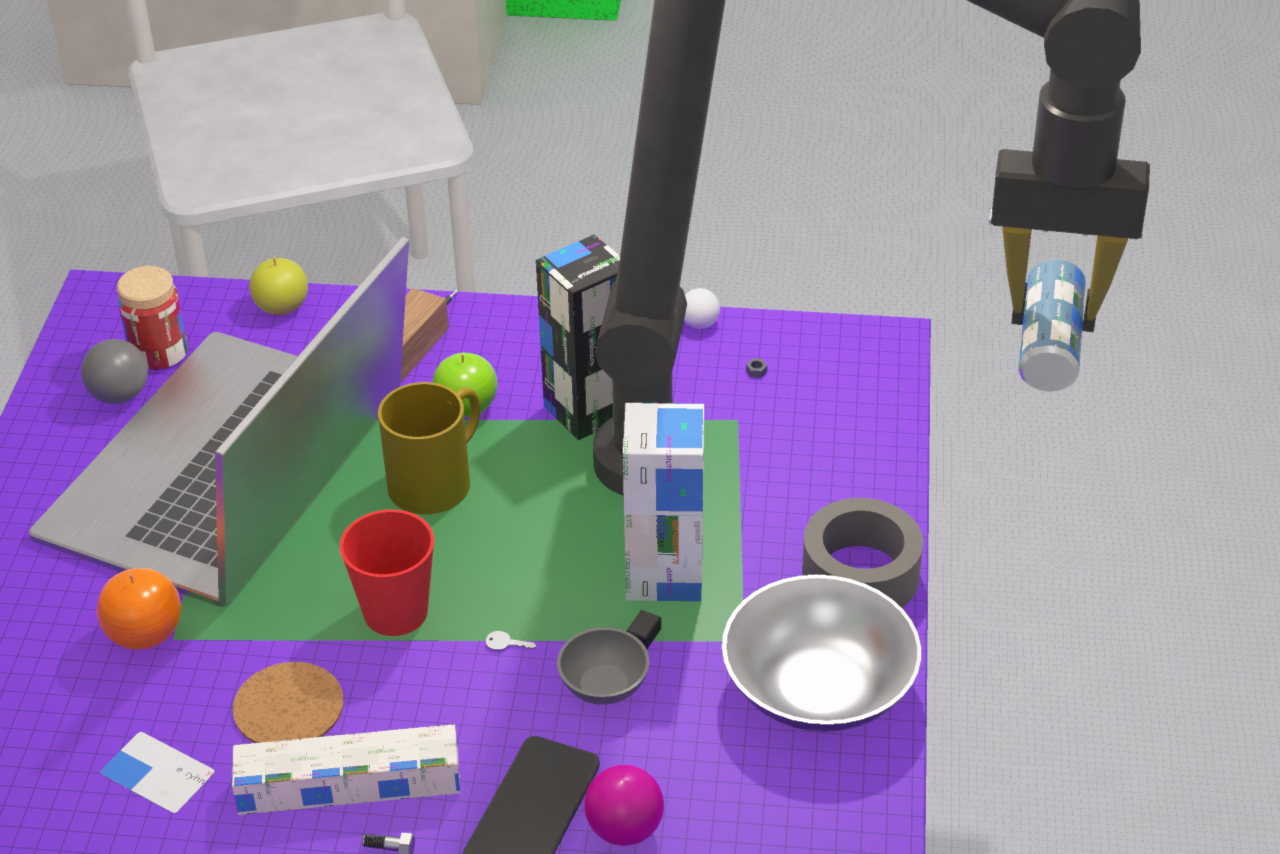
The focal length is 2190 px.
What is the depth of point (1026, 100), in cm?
396.3
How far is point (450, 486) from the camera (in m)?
2.119
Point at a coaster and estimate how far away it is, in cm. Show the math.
Location: (288, 703)
Endpoints: (233, 706), (342, 696)
Size in pixels = sqrt((342 - 233)^2 + (706 - 696)^2) = 109 px
Actual size ≈ 9.6 cm
Depth = focal length * actual size / size in pixels = 2190 * 9.6 / 109 = 192.9 cm
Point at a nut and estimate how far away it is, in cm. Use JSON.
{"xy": [754, 365], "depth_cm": 228.5}
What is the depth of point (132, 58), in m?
3.979
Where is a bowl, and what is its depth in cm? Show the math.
Location: (821, 652)
Endpoints: (723, 653), (920, 653)
Size in pixels = 920 - 723 = 197 px
Actual size ≈ 17.4 cm
Depth = focal length * actual size / size in pixels = 2190 * 17.4 / 197 = 193.4 cm
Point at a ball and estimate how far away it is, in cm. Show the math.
Location: (114, 371)
Endpoints: (81, 371), (147, 371)
Size in pixels = 147 - 81 = 66 px
Actual size ≈ 6.5 cm
Depth = focal length * actual size / size in pixels = 2190 * 6.5 / 66 = 215.7 cm
